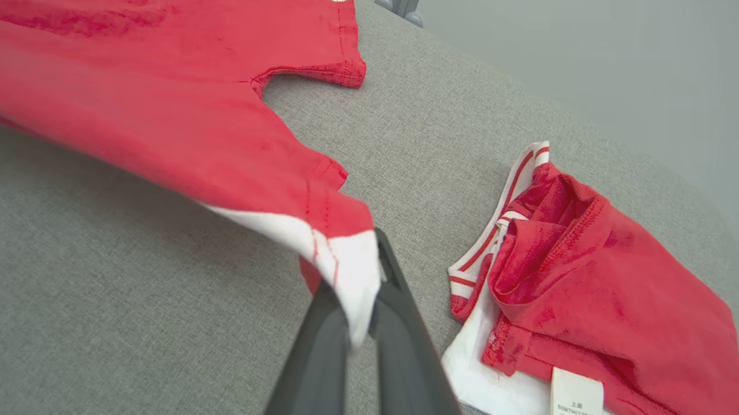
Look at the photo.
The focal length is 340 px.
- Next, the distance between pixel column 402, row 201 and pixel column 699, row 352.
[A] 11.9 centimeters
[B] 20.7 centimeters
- B
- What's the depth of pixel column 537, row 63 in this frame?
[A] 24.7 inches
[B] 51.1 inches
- A
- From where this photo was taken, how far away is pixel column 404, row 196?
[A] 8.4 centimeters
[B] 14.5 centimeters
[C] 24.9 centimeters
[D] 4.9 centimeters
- C
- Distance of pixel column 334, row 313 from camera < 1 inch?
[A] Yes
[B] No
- B
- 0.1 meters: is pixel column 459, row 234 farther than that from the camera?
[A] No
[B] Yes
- B
